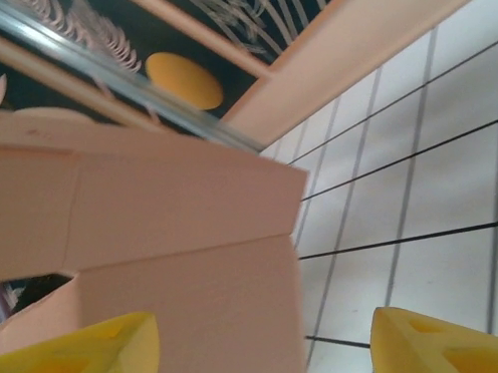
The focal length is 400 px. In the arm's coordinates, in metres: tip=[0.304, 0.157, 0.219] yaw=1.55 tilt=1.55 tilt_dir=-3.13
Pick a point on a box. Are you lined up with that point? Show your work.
Box: at (185, 241)
Spot straight below the gripper: below the picture
Error right in the picture ≈ -0.043 m
Error up in the picture ≈ 0.074 m
Picture right, in the arm's axes = (cos(yaw), sin(yaw)) = (cos(1.55), sin(1.55)) = (0.021, 1.000)
Picture up, in the arm's axes = (-sin(yaw), cos(yaw)) = (-1.000, 0.021)
Move = error right × picture right + error up × picture up = -0.043 × (0.021, 1.000) + 0.074 × (-1.000, 0.021) = (-0.075, -0.041) m
New position = tip + move = (0.304, 0.157) + (-0.075, -0.041) = (0.229, 0.116) m
Length of the move = √((-0.075)² + (-0.041)²) = 0.085 m
Lined up (within 0.02 m)? 0.085 ≥ 0.02, so no
